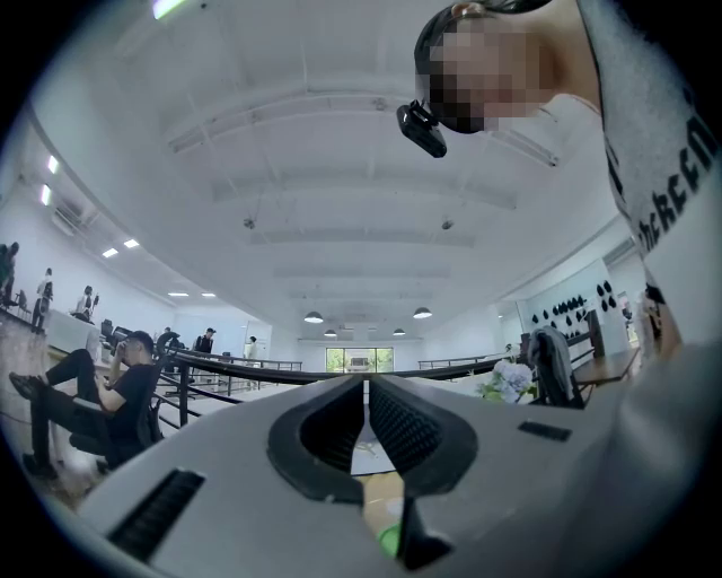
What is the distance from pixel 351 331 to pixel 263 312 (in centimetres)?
332.5

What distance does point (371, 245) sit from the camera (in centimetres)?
377.6

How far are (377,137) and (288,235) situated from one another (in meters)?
2.685

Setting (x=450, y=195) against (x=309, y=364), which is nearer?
(x=450, y=195)

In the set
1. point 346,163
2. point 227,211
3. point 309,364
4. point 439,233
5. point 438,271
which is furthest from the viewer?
point 309,364

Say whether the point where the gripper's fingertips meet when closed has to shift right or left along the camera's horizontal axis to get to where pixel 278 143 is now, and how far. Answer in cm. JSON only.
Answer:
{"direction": "left", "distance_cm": 112.4}

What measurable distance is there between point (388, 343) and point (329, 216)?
197.76 inches

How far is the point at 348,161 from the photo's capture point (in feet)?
6.865

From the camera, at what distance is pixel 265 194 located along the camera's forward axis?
7.900 feet

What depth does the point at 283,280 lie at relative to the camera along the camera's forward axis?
4.816 m

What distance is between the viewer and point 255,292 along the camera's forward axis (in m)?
4.135

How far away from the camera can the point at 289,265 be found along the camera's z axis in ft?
14.676

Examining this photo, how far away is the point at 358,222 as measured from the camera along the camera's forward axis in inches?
129.06

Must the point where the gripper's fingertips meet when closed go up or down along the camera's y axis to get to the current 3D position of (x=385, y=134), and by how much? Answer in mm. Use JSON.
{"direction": "up", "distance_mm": 2020}

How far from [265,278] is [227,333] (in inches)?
101.85

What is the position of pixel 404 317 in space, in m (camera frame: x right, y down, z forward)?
(1.814, 1.216, 6.899)

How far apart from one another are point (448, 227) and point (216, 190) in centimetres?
391.6

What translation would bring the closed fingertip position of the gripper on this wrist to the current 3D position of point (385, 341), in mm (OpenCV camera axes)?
(925, 1984, 6217)

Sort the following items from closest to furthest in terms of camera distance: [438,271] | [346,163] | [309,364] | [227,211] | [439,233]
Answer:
[346,163], [227,211], [439,233], [438,271], [309,364]

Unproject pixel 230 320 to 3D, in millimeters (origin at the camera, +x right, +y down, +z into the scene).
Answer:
(-4549, 1094, 5016)

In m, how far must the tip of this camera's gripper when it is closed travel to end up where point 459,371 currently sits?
1.016

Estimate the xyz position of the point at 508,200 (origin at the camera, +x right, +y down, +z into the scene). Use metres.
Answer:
(2.763, -1.664, 2.368)

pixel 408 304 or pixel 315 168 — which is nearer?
pixel 315 168

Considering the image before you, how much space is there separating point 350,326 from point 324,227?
413.7 cm

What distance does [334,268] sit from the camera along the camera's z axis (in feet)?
15.161

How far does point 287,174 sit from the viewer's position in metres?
2.199

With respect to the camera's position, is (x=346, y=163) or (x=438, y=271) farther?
(x=438, y=271)
